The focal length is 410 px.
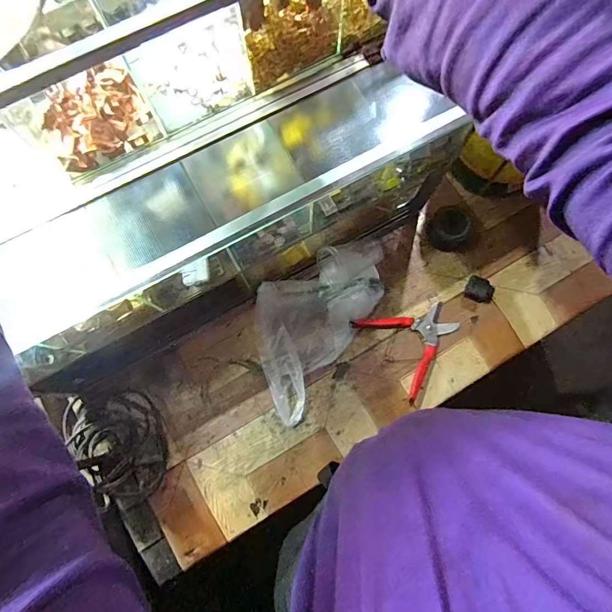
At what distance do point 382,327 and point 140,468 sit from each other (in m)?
0.40

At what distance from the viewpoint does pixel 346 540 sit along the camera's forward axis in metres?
0.31

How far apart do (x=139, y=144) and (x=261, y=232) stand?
0.524ft

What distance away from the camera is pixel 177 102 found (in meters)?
0.41

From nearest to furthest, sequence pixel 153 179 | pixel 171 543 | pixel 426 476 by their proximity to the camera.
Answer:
pixel 426 476
pixel 153 179
pixel 171 543

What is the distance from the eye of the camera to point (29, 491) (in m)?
0.18

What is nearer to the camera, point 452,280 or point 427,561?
point 427,561

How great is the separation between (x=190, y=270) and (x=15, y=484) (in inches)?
12.06

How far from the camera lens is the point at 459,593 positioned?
23.0cm

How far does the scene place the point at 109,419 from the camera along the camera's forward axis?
0.60 m

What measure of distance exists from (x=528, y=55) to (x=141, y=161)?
34.7 cm

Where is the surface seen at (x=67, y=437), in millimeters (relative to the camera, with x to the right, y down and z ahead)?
(-343, 189, 588)

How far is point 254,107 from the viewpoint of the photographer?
0.43 meters

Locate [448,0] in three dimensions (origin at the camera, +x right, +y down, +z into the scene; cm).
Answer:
(7.2, -15.5, 20.7)

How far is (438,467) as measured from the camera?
33.6 cm

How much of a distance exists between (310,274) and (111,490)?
0.41 m

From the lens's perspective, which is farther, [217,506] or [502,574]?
[217,506]

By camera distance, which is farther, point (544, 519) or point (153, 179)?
point (153, 179)

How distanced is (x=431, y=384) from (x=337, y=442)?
0.17 meters

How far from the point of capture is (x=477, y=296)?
0.63 metres

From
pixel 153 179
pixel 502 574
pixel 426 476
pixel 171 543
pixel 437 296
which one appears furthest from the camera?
pixel 437 296

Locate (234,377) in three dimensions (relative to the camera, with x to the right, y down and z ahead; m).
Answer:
(-0.107, 0.107, 0.614)

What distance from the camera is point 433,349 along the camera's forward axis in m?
0.60
